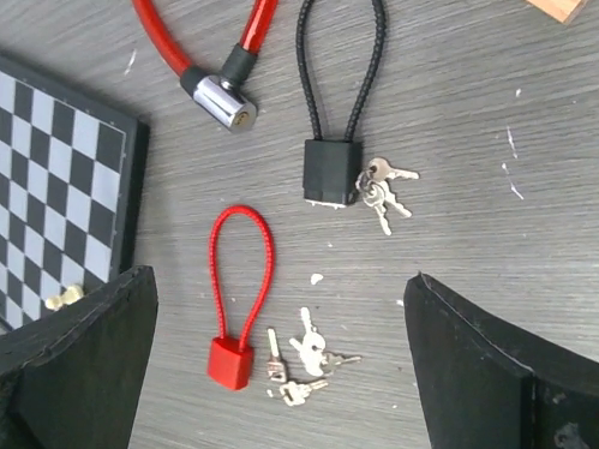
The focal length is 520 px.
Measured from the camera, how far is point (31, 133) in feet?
1.642

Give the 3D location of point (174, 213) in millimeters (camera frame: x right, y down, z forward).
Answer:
(-103, -10, 428)

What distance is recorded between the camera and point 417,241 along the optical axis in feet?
1.009

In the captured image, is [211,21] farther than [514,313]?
Yes

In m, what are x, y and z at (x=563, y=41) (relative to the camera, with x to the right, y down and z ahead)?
(0.125, -0.087, 0.246)

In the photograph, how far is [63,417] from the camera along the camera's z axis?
0.087 meters

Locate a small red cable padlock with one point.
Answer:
(234, 325)

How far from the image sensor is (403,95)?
0.972 ft

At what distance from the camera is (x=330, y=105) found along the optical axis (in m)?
0.325

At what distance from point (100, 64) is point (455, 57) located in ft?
1.044

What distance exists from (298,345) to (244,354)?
0.045 m

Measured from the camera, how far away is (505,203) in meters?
0.275

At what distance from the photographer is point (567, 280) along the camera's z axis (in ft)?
0.865

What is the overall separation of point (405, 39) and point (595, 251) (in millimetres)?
149

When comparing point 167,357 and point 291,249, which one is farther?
point 167,357

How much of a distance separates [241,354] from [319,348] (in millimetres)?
65

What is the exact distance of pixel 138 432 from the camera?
1.693 feet

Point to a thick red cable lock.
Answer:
[225, 102]

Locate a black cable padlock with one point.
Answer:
[333, 133]

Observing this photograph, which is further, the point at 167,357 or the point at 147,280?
the point at 167,357
